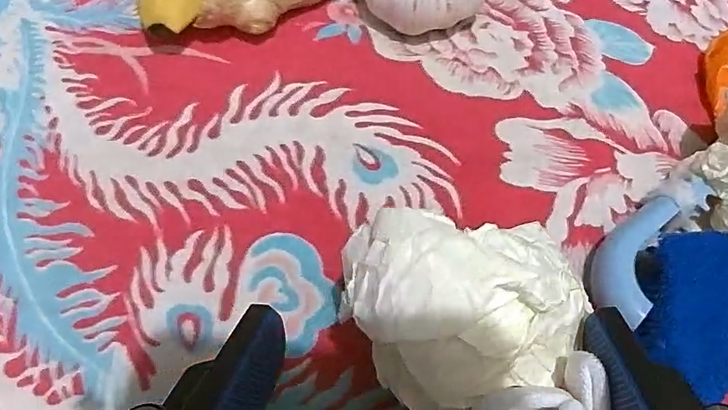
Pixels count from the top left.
Is the width of the white tissue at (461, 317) under 0.03 meters? (yes/no)
no
The blue cloth at (722, 294) is the target. Which way does the white tissue have to move in the image to reach it, right or left?
right
